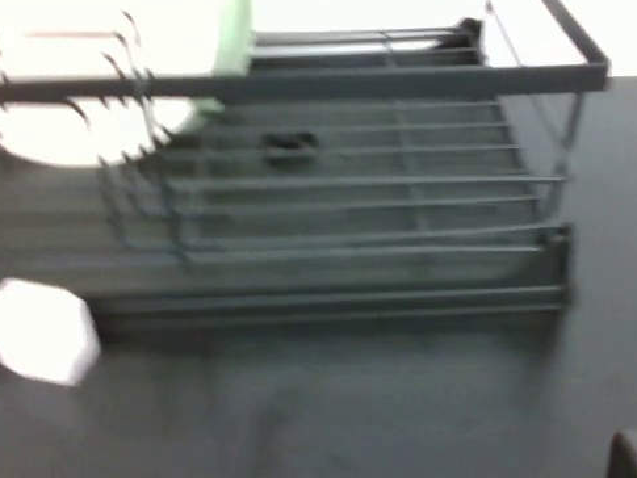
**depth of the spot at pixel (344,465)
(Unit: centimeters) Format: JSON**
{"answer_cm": 33.4}

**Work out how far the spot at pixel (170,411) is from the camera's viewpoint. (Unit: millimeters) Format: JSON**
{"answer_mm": 361}

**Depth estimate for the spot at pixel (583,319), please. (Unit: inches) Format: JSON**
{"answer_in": 15.8}

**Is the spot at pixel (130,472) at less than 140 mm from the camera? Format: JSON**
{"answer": false}

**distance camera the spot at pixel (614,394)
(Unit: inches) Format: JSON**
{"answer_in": 14.2}

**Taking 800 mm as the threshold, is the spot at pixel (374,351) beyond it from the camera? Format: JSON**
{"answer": false}

